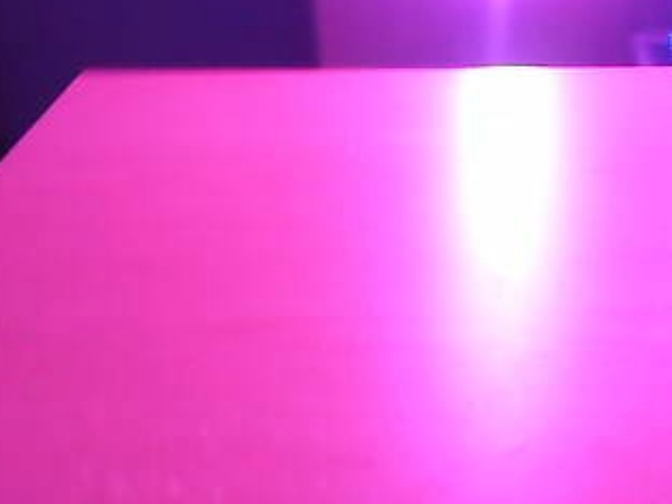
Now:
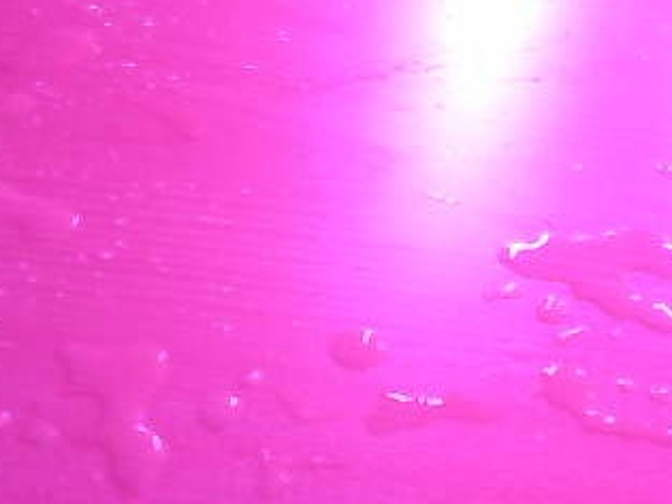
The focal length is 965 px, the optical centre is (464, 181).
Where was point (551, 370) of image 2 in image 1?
out of view
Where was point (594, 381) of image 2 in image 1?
out of view
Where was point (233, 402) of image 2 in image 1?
out of view
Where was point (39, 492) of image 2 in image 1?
out of view
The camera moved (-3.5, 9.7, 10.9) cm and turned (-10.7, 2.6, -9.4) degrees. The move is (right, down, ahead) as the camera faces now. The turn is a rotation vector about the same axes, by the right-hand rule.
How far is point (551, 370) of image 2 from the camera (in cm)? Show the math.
In image 1: out of view, so can't triangulate
Estimated depth ≈ 26.6 cm
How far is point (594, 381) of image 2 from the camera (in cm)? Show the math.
In image 1: out of view, so can't triangulate
Estimated depth ≈ 26.6 cm
